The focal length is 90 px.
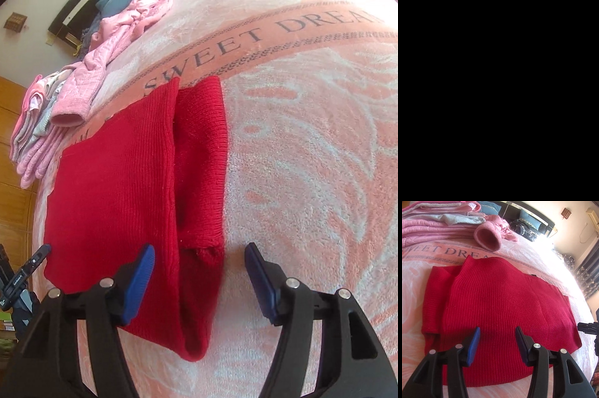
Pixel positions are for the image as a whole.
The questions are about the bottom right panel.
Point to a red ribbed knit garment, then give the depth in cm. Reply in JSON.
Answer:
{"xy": [497, 295], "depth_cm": 17.1}

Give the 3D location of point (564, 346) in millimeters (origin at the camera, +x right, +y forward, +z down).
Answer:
(168, 175, 119)

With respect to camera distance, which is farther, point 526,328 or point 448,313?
point 526,328

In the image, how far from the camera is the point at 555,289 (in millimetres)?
322

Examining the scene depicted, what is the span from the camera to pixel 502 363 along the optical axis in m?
0.108

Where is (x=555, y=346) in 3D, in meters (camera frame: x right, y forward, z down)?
(0.125, 0.164, 0.103)

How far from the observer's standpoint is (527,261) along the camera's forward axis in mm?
404

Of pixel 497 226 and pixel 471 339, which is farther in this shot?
pixel 497 226

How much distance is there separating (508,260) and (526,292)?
16.6 centimetres

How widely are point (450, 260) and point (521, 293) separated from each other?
20.1 cm

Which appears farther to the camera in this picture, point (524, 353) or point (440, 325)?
point (440, 325)

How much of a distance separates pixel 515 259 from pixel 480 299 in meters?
0.280

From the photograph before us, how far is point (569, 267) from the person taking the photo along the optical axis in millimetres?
1792

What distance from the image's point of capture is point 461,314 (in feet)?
0.405

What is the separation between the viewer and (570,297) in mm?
416

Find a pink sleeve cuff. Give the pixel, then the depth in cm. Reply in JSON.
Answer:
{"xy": [488, 237], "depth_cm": 28.0}

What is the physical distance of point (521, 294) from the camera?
20.3 cm

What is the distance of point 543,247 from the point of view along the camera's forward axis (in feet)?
3.642

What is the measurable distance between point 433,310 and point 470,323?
61 mm
